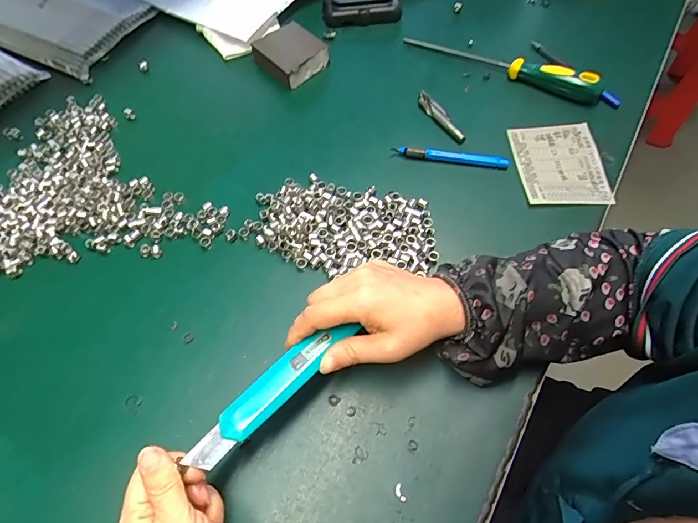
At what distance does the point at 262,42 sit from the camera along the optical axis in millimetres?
548

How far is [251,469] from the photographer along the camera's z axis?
0.32 metres

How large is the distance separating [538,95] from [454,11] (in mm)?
196

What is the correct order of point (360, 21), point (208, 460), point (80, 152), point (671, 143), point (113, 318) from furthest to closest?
point (671, 143), point (360, 21), point (80, 152), point (113, 318), point (208, 460)

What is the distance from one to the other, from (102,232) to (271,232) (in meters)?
0.17

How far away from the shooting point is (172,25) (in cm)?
60.4

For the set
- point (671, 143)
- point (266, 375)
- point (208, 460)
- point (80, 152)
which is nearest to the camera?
point (208, 460)

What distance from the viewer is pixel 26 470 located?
0.33 metres

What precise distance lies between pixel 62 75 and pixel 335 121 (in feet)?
1.21

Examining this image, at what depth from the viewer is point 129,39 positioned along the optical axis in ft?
1.96

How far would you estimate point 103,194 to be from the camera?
44.0cm

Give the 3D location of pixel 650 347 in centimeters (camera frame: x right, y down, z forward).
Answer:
(22.5, 6.4, 31.4)

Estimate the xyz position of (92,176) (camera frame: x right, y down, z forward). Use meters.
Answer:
(-0.279, -0.092, 0.455)

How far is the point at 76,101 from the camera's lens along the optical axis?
520mm

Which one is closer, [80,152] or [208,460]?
[208,460]

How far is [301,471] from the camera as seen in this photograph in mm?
321

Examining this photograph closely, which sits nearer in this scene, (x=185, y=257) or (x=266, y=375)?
(x=266, y=375)

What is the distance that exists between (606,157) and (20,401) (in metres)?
0.61

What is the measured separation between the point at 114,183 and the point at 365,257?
0.28 m

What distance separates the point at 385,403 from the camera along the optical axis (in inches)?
13.50

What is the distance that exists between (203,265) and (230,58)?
31.6 centimetres

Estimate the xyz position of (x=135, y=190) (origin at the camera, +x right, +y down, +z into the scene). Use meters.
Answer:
(-0.230, -0.077, 0.451)

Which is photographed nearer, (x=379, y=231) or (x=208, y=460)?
(x=208, y=460)
